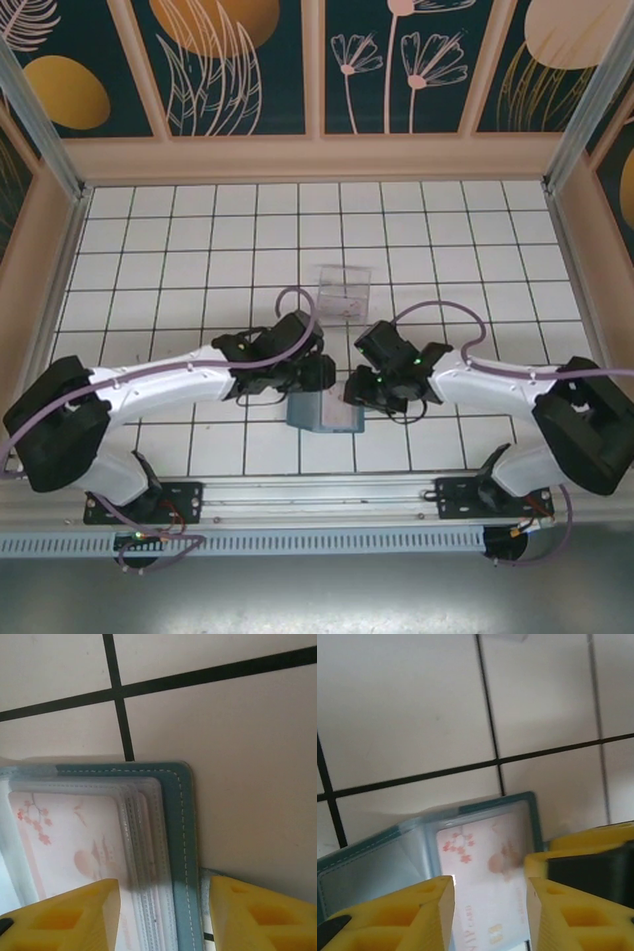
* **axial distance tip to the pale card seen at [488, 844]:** 3 inches.
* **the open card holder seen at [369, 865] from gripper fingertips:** 3 inches.
